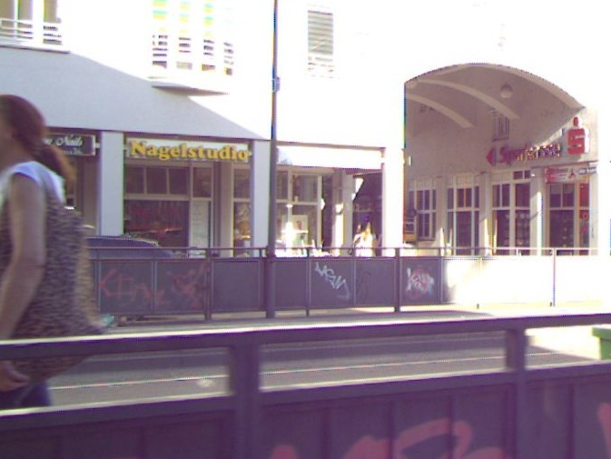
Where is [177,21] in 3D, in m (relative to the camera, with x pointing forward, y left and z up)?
(19.88, 2.70, 4.32)

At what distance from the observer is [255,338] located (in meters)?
10.6

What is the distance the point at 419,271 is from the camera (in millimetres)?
13669

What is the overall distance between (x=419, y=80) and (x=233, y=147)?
1106 cm

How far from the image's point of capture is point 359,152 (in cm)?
2191

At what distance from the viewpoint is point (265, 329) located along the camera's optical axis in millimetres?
10719

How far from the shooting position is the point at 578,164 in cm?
2485

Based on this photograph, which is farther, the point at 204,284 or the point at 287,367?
the point at 204,284

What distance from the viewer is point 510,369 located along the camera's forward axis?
29.9 feet

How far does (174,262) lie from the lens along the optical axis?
12.4 meters

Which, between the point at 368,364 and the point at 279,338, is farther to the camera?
the point at 279,338

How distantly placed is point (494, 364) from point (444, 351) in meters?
0.98

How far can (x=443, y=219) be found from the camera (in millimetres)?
32780

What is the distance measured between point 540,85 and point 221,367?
20135 mm

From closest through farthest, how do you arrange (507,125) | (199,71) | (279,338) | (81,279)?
(81,279)
(279,338)
(199,71)
(507,125)

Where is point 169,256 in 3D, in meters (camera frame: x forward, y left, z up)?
(12.35, 1.76, -0.34)

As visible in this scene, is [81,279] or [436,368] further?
[436,368]

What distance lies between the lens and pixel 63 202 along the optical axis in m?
2.87

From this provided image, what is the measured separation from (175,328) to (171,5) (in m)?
11.1

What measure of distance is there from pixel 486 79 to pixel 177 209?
10.4 meters

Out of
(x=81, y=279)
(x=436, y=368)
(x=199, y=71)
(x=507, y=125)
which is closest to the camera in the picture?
(x=81, y=279)

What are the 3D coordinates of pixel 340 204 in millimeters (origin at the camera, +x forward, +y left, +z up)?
(24736, -1024, 669)

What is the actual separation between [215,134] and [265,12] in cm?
296
